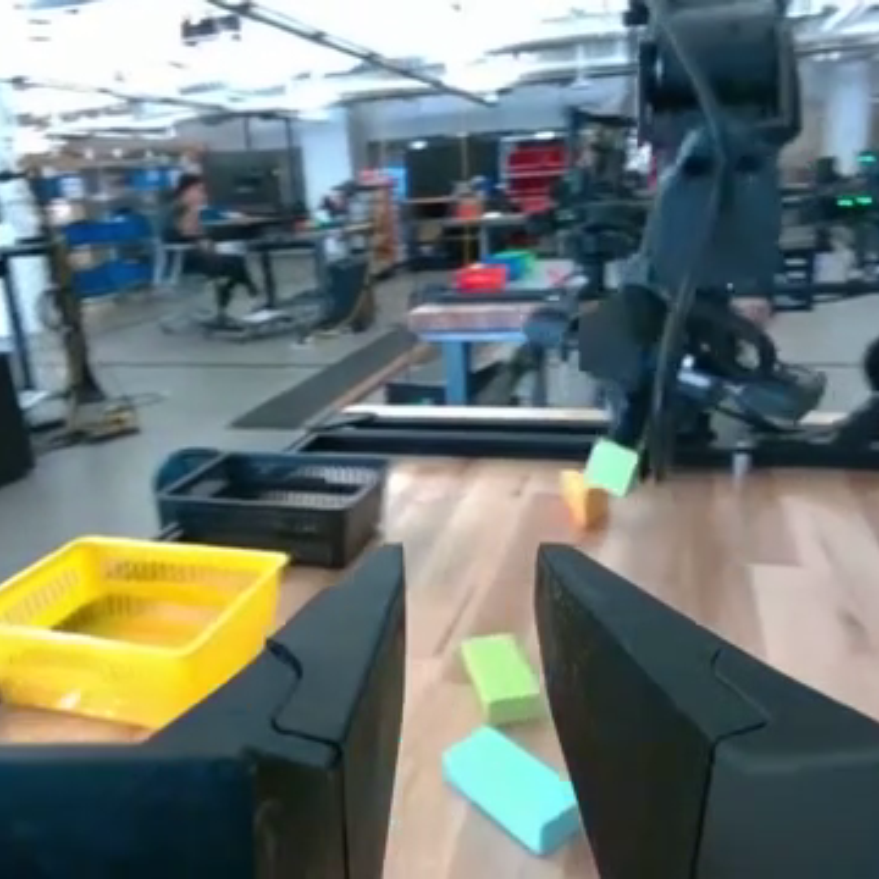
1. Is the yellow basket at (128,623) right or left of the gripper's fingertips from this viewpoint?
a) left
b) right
a
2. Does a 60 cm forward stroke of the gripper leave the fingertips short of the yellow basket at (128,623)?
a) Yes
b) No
b
